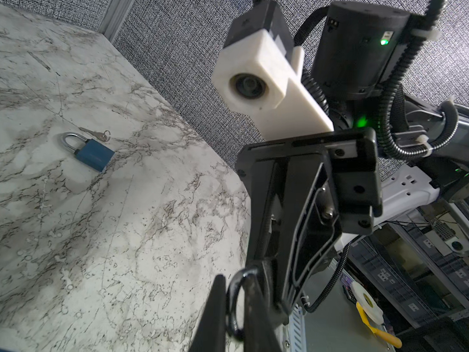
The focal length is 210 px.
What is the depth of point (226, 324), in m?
0.063
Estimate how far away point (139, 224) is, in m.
0.320
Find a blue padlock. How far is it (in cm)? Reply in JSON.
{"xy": [94, 155], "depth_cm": 32.2}
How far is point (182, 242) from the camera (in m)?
0.356
